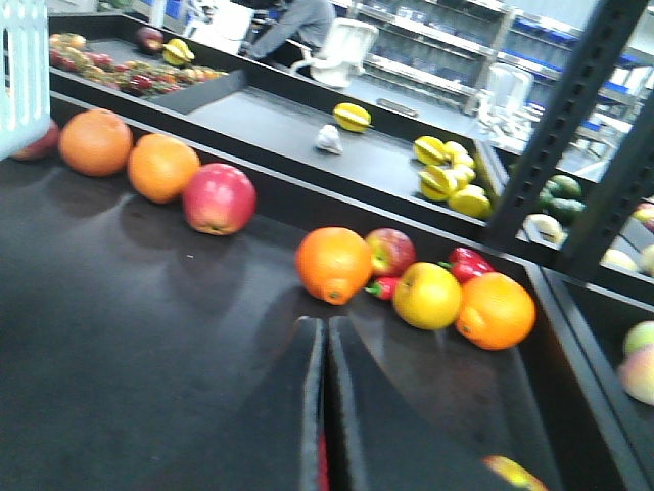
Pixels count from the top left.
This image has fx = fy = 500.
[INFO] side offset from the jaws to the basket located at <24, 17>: left: 246 mm
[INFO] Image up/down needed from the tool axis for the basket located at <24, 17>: up
